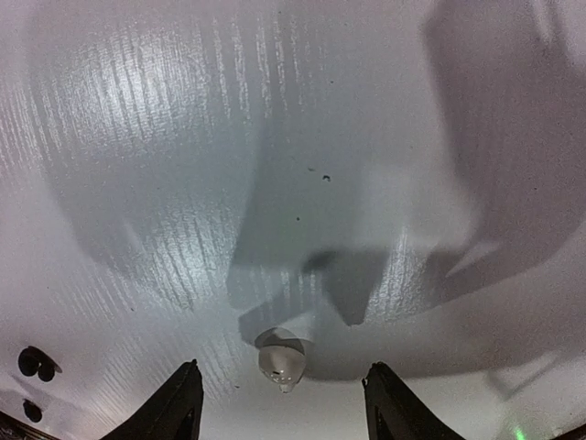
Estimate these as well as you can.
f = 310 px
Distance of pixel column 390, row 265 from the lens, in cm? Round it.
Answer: 9 centimetres
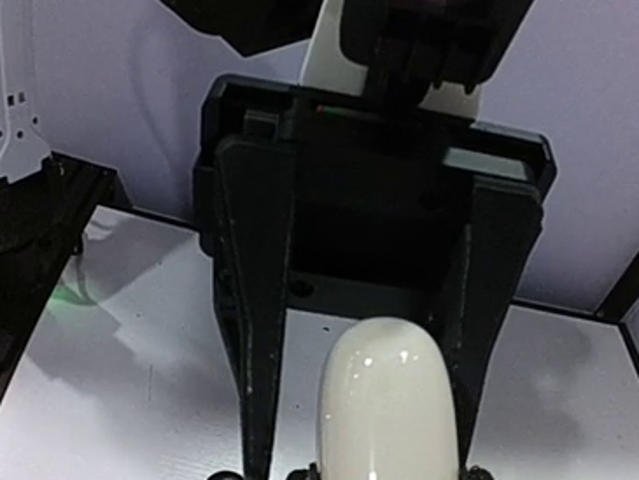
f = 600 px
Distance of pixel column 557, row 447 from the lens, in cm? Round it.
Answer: 59 centimetres
